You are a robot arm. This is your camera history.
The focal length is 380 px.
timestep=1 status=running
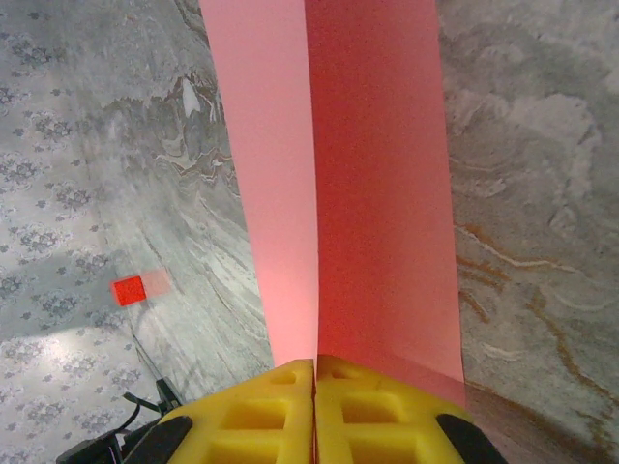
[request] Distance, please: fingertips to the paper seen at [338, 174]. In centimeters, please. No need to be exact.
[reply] 5 cm
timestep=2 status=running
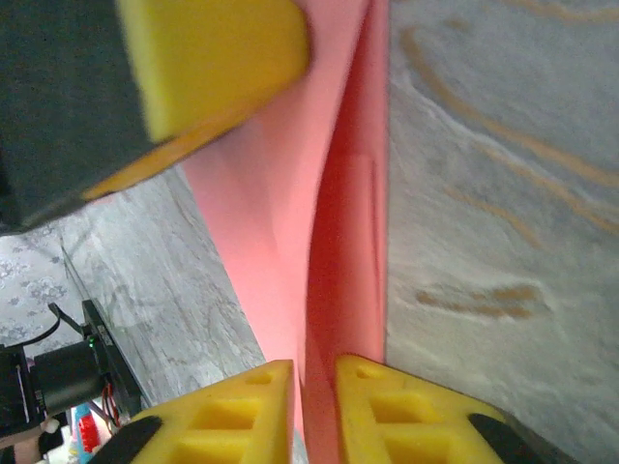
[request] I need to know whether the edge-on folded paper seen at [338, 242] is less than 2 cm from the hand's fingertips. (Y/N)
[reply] N
